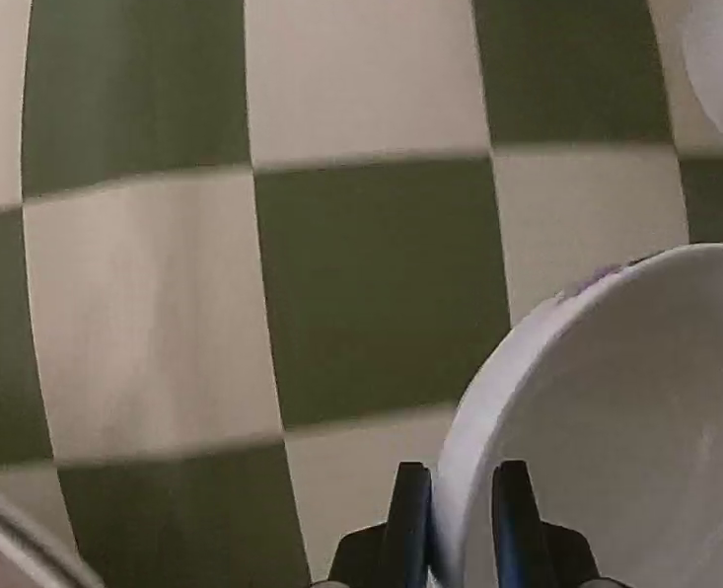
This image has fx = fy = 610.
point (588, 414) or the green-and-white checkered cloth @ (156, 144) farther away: the green-and-white checkered cloth @ (156, 144)
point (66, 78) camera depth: 17.4cm
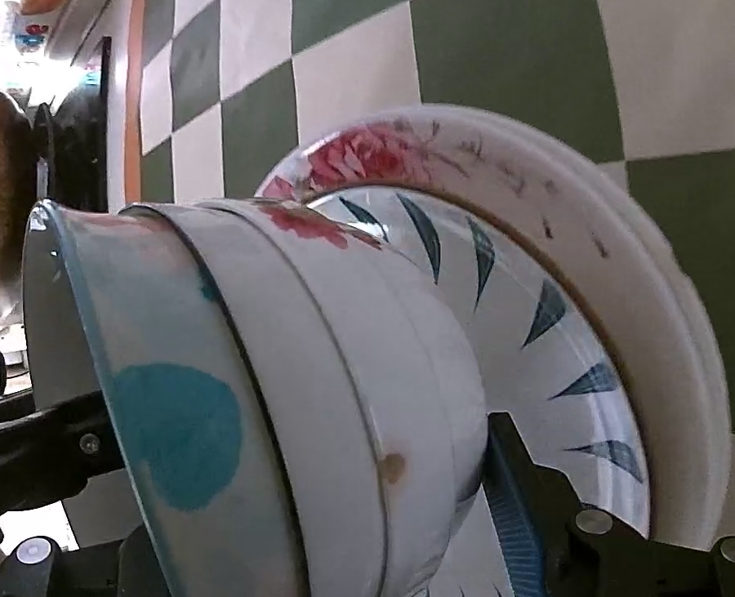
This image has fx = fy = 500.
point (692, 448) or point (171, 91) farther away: point (171, 91)
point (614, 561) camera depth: 6.5cm
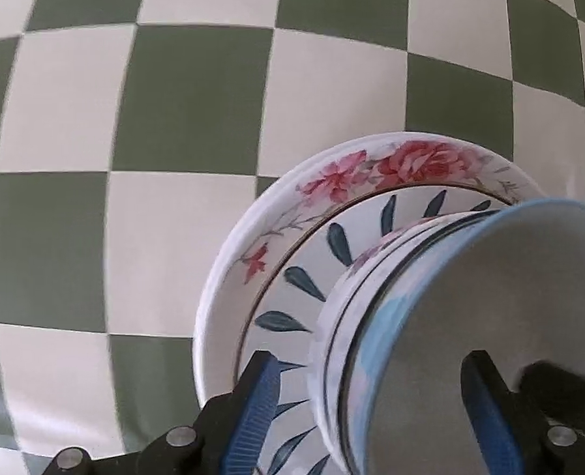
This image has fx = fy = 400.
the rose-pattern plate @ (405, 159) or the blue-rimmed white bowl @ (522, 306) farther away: the rose-pattern plate
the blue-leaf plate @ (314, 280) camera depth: 16.0cm
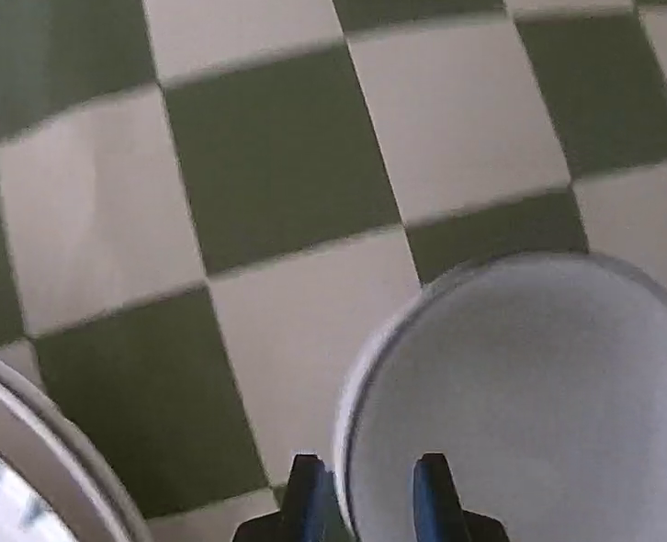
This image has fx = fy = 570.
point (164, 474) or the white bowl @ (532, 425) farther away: point (164, 474)
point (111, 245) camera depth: 19.2cm
